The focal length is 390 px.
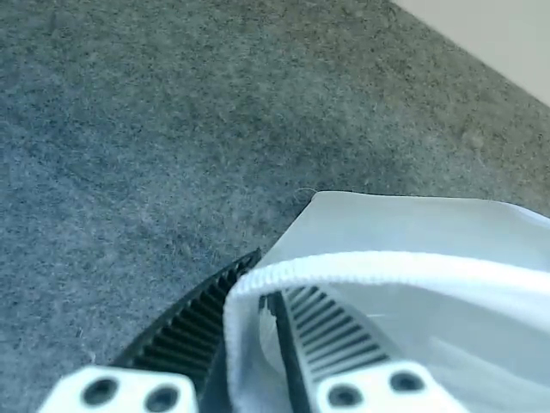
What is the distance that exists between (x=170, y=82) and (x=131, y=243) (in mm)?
118

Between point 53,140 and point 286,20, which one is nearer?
point 53,140

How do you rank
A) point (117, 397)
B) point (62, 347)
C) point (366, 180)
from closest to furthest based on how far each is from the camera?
1. point (117, 397)
2. point (62, 347)
3. point (366, 180)

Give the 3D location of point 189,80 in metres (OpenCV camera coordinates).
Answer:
(-0.062, -0.088, 0.280)

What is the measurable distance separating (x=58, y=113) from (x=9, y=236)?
0.265 ft

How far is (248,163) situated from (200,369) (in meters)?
0.20

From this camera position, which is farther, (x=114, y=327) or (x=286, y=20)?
(x=286, y=20)

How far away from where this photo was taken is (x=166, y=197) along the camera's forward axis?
25.0 centimetres

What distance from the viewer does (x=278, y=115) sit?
29.4 cm

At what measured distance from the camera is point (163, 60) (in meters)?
0.28

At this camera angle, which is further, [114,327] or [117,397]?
[114,327]

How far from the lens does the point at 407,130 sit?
32.9cm

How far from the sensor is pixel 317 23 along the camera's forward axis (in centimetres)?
33.5

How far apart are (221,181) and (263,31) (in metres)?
0.14

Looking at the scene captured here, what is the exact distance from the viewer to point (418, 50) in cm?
36.4

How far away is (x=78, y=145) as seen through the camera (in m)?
0.24

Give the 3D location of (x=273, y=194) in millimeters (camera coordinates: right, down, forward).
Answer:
(-1, -6, 273)

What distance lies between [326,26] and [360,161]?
12.7 centimetres

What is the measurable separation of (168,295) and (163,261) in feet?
0.07

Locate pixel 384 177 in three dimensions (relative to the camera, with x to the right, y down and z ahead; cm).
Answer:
(8.6, -2.0, 30.7)

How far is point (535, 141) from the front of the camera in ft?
1.23

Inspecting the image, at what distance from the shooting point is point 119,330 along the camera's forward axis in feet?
0.72

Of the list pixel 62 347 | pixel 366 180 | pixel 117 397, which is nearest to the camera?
pixel 117 397
